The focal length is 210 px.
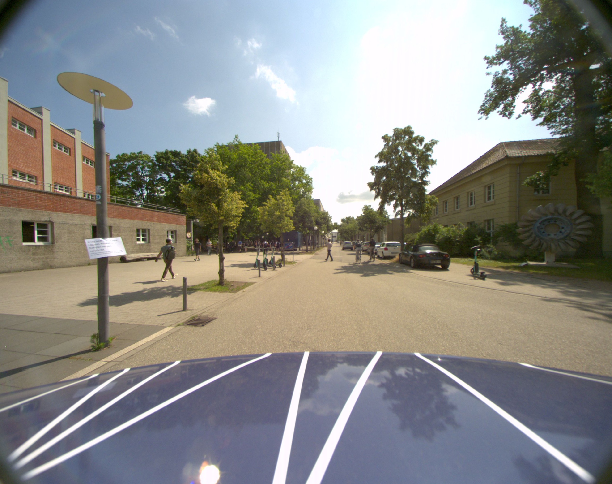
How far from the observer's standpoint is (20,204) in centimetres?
1031

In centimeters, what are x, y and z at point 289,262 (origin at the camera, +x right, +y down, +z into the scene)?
(-143, 144, 1753)

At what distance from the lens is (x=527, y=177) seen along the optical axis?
16.8m

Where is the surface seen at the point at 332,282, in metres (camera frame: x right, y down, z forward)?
(1.02, 1.54, 8.66)

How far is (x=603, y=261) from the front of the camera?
1335 cm

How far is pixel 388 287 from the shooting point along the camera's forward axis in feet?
24.8

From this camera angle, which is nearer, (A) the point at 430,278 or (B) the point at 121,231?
(A) the point at 430,278

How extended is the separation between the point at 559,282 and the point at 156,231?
24.4 metres

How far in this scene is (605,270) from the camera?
968cm

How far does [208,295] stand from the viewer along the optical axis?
6.95 meters

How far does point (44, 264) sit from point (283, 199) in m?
13.6

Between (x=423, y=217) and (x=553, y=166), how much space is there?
7.76 m

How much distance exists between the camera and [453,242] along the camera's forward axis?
18420mm

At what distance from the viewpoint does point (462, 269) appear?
1136 cm

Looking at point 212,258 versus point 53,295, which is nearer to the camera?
point 53,295

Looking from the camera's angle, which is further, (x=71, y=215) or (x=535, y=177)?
(x=535, y=177)

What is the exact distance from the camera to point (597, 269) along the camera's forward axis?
985 cm

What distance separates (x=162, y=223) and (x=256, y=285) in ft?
49.3

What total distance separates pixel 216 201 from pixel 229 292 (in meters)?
3.18

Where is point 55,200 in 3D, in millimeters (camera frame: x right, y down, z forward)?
(-13582, -2371, 11596)

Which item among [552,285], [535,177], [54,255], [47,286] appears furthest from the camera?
[535,177]

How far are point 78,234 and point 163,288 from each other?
9.77m

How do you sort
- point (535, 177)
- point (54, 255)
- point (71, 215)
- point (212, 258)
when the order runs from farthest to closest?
point (212, 258) → point (535, 177) → point (71, 215) → point (54, 255)
